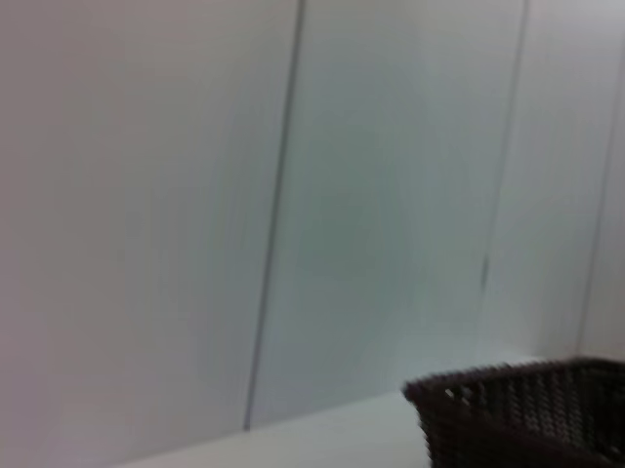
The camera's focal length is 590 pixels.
Query: How much distance separates the camera from pixel (404, 337)?
Result: The depth is 64.1 centimeters.
Query: How much distance separates the camera from pixel (590, 278)?
Result: The depth is 96.1 centimeters.
Query: How much distance separates the camera from pixel (196, 416)?
Result: The depth is 46.4 centimeters.
Query: How much distance separates the camera from pixel (592, 187)?
Result: The depth is 90.2 centimeters.
Query: How much distance separates the camera from pixel (471, 429)?
Result: The depth is 34.0 centimeters.
Query: How much distance separates the camera from pixel (219, 104)?
Result: The depth is 42.9 centimeters.
Query: how far away is pixel (381, 374) from the camera in this shot
Result: Maybe 62.5 centimeters.
